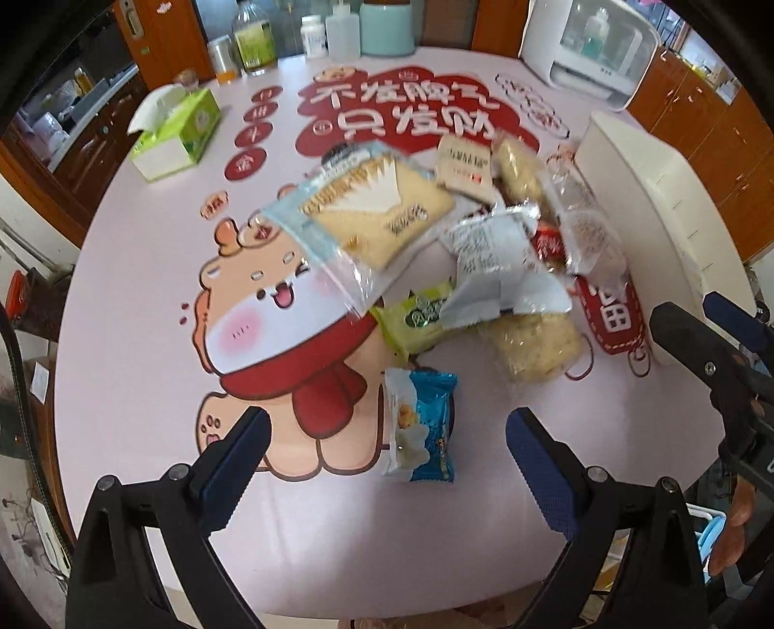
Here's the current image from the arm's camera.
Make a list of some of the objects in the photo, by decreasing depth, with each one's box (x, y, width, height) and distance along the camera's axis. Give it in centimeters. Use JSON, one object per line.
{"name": "green tissue box", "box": [130, 89, 90, 92], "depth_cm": 25.3}
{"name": "beige snack packet", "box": [435, 134, 62, 71], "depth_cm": 24.5}
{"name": "beige snack packet", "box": [299, 153, 156, 117], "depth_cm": 23.4}
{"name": "green snack packet", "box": [370, 280, 83, 84], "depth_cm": 21.4}
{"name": "round yellow packaged pastry", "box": [480, 313, 104, 69], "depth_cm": 19.7}
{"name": "blue snack packet", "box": [384, 369, 73, 113], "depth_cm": 19.3}

